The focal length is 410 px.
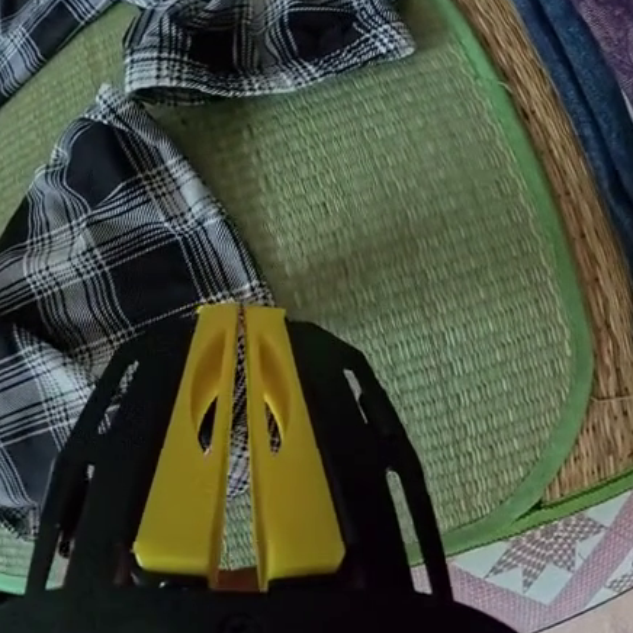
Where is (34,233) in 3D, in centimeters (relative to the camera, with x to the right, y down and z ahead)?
(-16.7, -5.2, 20.3)

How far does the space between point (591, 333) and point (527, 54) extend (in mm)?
164

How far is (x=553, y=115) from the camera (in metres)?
0.203

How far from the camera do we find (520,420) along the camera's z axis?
20.0 centimetres

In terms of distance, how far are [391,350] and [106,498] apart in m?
0.161

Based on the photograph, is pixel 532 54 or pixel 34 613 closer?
pixel 34 613

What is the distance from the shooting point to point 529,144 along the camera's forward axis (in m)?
0.203

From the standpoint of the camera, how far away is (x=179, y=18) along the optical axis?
0.178m

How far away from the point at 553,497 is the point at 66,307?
0.296 meters

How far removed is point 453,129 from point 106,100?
0.195 meters

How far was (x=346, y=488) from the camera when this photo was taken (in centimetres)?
7.1

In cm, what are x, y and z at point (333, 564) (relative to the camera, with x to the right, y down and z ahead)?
(0.4, 4.0, 6.0)

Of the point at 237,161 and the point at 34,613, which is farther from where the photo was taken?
the point at 237,161

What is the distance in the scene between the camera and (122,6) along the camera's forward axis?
0.208 meters

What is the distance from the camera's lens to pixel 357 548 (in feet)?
0.205

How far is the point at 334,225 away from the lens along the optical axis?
20.4 cm

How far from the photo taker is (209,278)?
198 mm

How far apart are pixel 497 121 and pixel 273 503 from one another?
0.727ft

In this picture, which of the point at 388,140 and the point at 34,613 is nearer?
the point at 34,613

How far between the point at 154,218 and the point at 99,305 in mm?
57

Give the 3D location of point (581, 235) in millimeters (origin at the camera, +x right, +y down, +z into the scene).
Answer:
(149, -44, 204)
